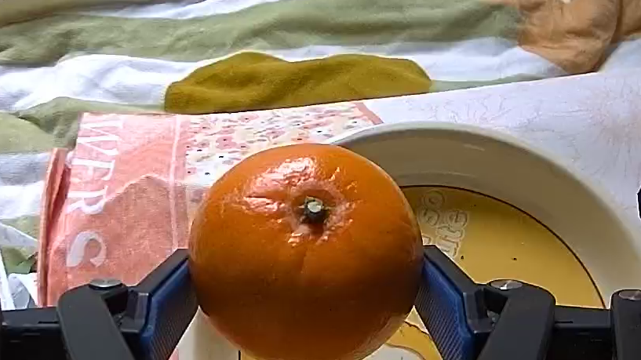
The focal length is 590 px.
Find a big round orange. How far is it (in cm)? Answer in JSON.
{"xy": [305, 240], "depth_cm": 11.7}
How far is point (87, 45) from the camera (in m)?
0.63
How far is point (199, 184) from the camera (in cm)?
28.2
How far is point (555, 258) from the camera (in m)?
0.24
